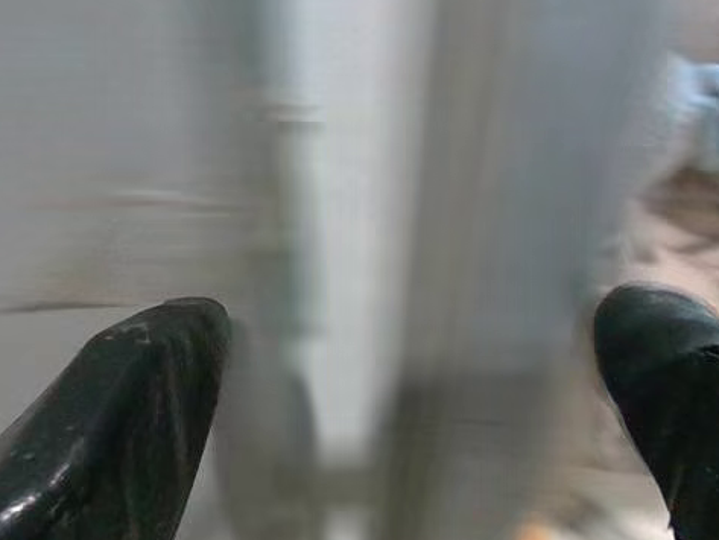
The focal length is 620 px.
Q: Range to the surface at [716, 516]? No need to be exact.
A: Roughly 7 cm from the viewpoint.
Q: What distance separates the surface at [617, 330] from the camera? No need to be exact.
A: About 9 cm.
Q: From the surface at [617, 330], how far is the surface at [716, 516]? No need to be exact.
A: Roughly 3 cm.
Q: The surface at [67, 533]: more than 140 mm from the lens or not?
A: No.
